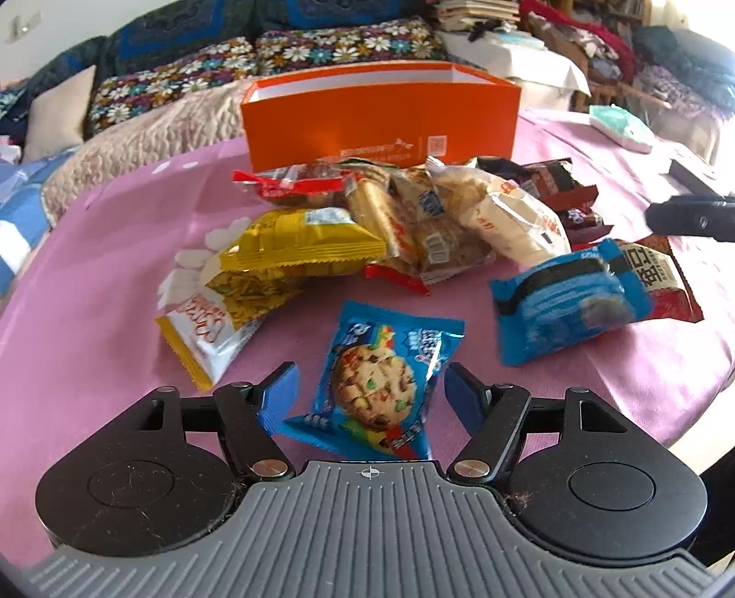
The spot at (472, 180) is it farther from camera than the spot at (332, 94)? (yes/no)

No

Quick one: the spot at (373, 165) nearer the lens than the spot at (483, 80)? (yes/no)

Yes

Where along the depth axis is the spot at (105, 305), counting from the camera? [meters] Just the number.

0.231

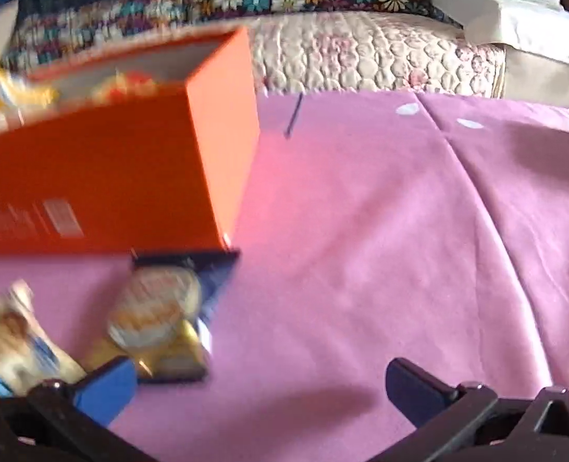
The spot at (194, 386) is it farther from camera than the spot at (483, 165)? (yes/no)

No

Quick one: the spot at (408, 185) nearer the lens than the spot at (215, 152)? (yes/no)

No

Where along the depth axis is the spot at (379, 291), counting from the camera? [meters] Just the number.

0.194

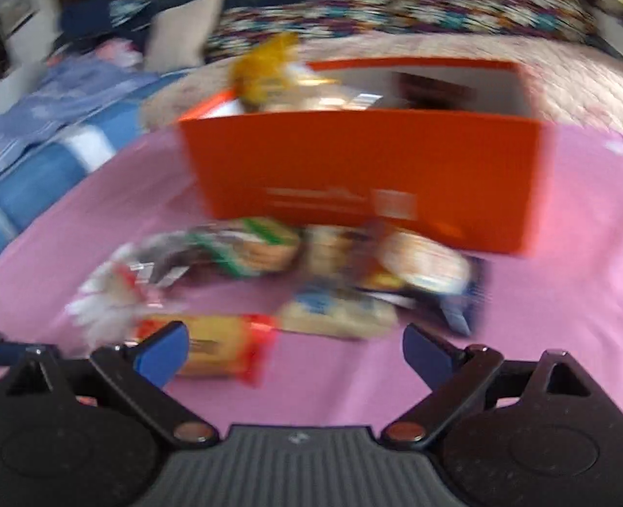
The spot at (249, 362) is it farther from camera than the spot at (240, 50)? (yes/no)

No

Quick one: the spot at (117, 121) nearer the lens than the spot at (18, 40)? (yes/no)

Yes

Where along the depth axis is the spot at (155, 60), counting from the camera? [meters] Just the number.

1.368

